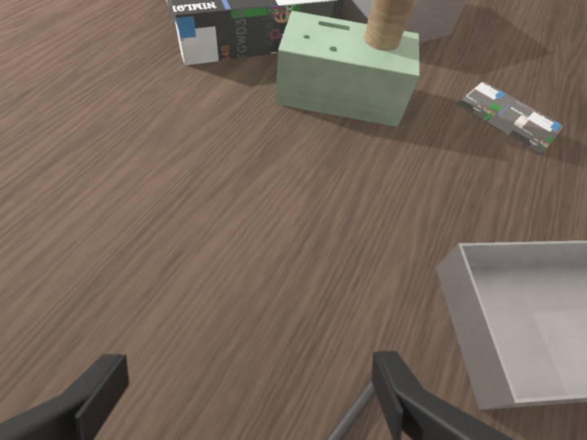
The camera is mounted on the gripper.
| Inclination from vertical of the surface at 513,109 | 90 degrees |
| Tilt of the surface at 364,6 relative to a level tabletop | 90 degrees |
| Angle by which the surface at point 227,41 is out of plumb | 0 degrees |
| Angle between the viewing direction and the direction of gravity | 33 degrees |
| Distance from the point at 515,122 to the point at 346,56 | 178 mm |
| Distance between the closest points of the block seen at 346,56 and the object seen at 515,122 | 57 mm |
